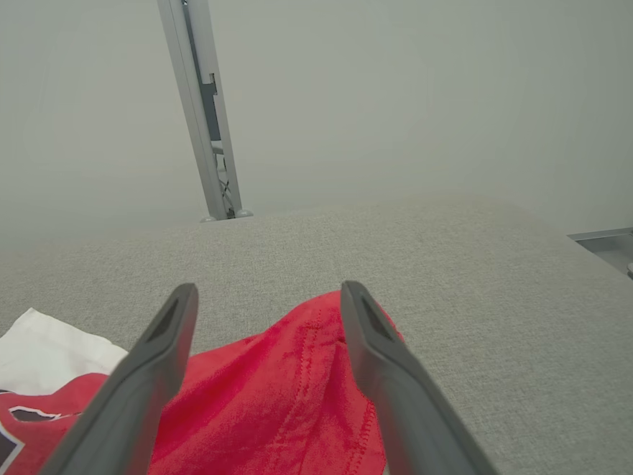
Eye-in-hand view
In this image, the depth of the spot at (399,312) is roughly 0.265 m.
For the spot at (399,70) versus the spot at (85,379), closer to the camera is the spot at (85,379).
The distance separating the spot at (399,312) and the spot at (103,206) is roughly 0.633 m.
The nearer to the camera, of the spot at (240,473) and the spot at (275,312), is the spot at (240,473).
